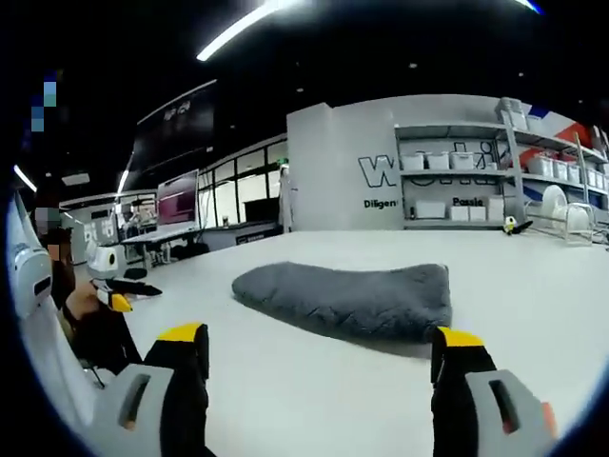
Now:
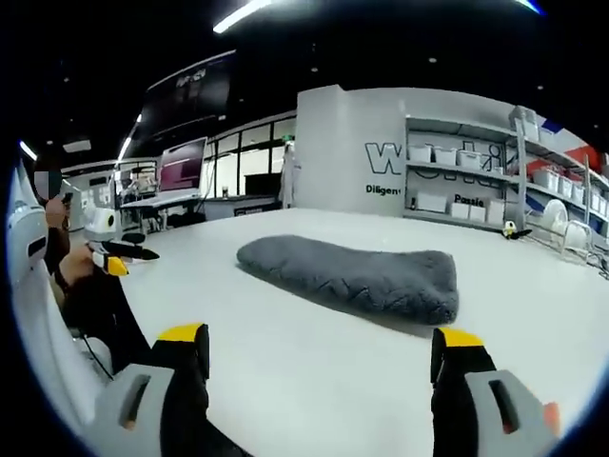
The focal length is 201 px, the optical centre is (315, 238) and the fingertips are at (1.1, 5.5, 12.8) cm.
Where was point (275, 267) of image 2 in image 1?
[267, 296]
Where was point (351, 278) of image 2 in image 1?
[340, 303]
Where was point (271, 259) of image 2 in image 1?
[263, 289]
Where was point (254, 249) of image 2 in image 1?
[247, 280]
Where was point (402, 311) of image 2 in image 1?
[390, 334]
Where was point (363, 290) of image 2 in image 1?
[350, 315]
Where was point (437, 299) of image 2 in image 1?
[425, 317]
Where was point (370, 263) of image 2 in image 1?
[361, 284]
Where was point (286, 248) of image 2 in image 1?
[279, 277]
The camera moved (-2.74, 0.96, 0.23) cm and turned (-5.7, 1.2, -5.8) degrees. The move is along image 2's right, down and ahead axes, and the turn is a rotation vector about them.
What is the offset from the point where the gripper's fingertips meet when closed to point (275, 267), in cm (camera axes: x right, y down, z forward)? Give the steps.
Match in image 1: (267, 296)
Lens distortion: too large to triangulate
Depth ≈ 30.3 cm
Right of the camera ≈ -6.2 cm
Down from the camera ≈ 4.5 cm
Offset = (right, down, depth) − fingertips = (-6.2, 4.5, 30.3) − (1.1, 5.5, 12.8) = (-7.3, -1.0, 17.5) cm
Would the fingertips close on that exact spot? no
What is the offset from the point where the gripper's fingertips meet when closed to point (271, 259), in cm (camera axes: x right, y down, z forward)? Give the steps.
Match in image 1: (263, 289)
Lens distortion: too large to triangulate
Depth ≈ 31.9 cm
Right of the camera ≈ -7.1 cm
Down from the camera ≈ 3.5 cm
Offset = (right, down, depth) − fingertips = (-7.1, 3.5, 31.9) − (1.1, 5.5, 12.8) = (-8.2, -2.0, 19.1) cm
Would the fingertips close on that exact spot? no
